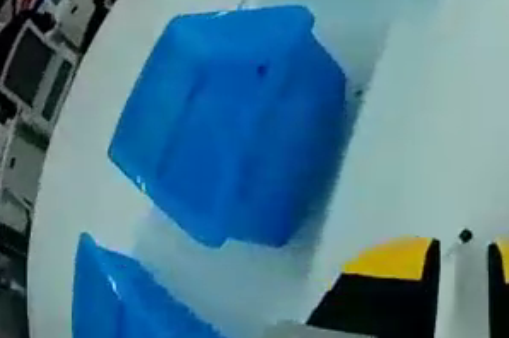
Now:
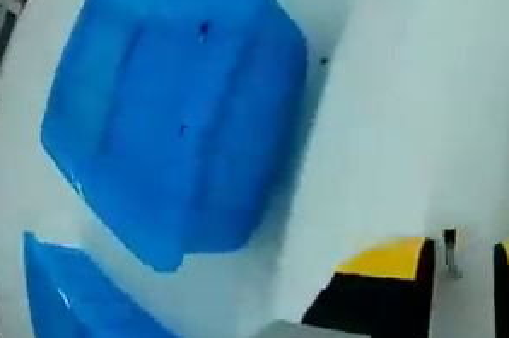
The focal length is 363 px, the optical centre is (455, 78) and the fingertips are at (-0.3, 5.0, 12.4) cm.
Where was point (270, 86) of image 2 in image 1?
[310, 112]
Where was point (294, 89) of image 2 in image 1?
[333, 115]
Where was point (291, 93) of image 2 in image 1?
[330, 118]
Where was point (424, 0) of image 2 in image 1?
[442, 39]
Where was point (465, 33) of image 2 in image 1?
[476, 63]
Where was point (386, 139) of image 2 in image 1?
[411, 154]
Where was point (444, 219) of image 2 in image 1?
[461, 221]
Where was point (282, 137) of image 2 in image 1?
[321, 152]
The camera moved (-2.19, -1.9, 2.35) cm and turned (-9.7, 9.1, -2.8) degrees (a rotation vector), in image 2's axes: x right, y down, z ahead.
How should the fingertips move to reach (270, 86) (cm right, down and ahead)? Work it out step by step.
Same point in image 1: (310, 112)
Lens distortion: noticeable, but triangulation still works here
Without the rotation = (310, 112) rotated by (9.7, -9.1, 2.8) degrees = (238, 41)
Shift in y = 41 - 86 = -45 px
Pixels from centre = 41 - 78 = -37 px
Depth = (focal length * move down - pixels from centre * move ahead) / shift = (363 * (-1.9) - (-37) * 2.35) / (-45) = (-689.7 - (-86.95)) / (-45) = -602.75 / (-45) = 13.4 cm
Right of the camera: about -7.5 cm
Down from the camera: about 0.3 cm
From the fingertips = (right, down, depth) - fingertips = (-7.5, 0.3, 13.4) - (-0.3, 5.0, 12.4) = (-7.2, -4.7, 1.0) cm
Between the fingers? no
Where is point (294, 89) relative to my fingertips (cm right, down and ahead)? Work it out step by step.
Same point in image 1: (333, 115)
Lens distortion: noticeable, but triangulation still works here
Without the rotation = (333, 115) rotated by (9.7, -9.1, 2.8) degrees = (265, 46)
Shift in y = 46 - 89 = -43 px
Pixels from centre = 46 - 78 = -32 px
Depth = (focal length * move down - pixels from centre * move ahead) / shift = (363 * (-1.9) - (-32) * 2.35) / (-43) = (-689.7 - (-75.2)) / (-43) = -614.5 / (-43) = 14.3 cm
Right of the camera: about -6.8 cm
Down from the camera: about 0.5 cm
From the fingertips = (right, down, depth) - fingertips = (-6.8, 0.5, 14.3) - (-0.3, 5.0, 12.4) = (-6.5, -4.5, 1.9) cm
Between the fingers? no
